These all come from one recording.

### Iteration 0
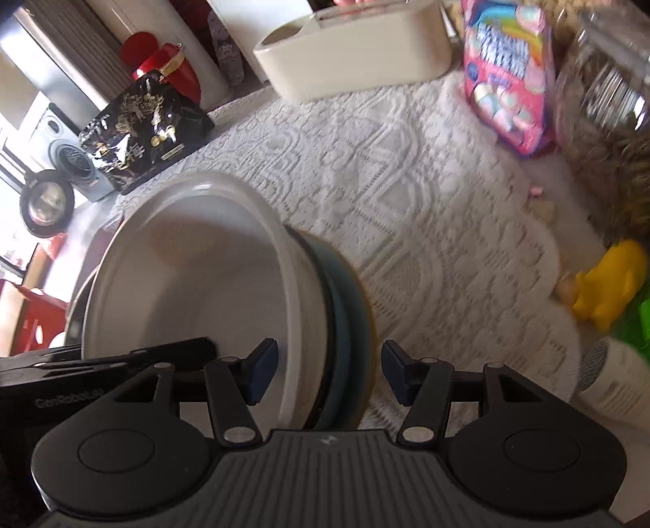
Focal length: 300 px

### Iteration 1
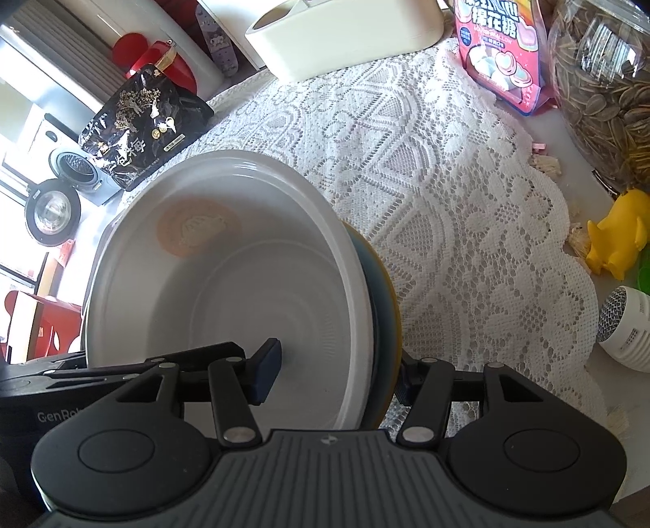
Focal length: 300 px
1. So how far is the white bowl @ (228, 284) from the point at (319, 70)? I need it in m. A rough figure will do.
0.33 m
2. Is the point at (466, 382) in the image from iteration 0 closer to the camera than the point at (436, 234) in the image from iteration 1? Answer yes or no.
yes
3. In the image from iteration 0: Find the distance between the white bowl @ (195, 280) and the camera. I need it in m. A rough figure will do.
0.15 m
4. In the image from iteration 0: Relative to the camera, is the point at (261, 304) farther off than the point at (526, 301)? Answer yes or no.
no
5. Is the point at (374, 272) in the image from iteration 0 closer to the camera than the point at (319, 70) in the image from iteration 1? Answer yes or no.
yes
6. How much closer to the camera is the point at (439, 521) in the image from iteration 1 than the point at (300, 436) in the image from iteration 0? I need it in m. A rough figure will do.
0.02 m
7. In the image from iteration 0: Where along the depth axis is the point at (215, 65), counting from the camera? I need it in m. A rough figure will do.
1.40 m
